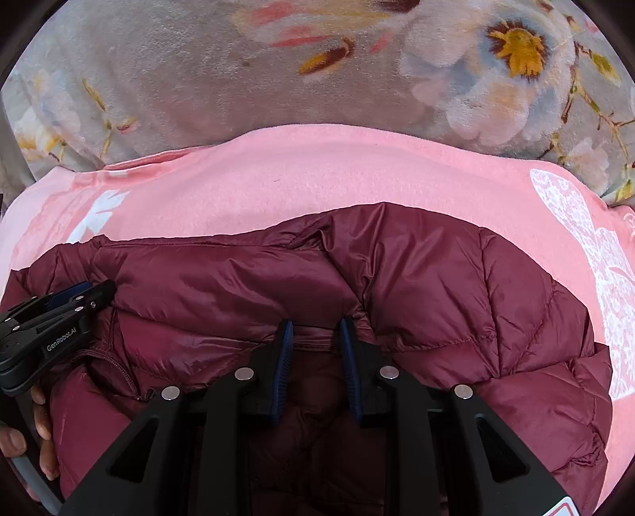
> Say which is nearer to the lens: point (447, 194) or point (503, 144).
Point (447, 194).
> Say which is nearer to the lens: point (139, 324) or point (180, 208).
Point (139, 324).
> the depth at point (229, 353)?
0.11 metres.
> What distance separates point (422, 272) from the camera?
0.10 metres.
> What's the camera depth reading for point (473, 268)?
0.10 metres.
> I'm wondering how far point (422, 272) is from point (139, 324).
0.16 metres.
> Distance of point (473, 268) relative to point (447, 194)?
0.09 metres.
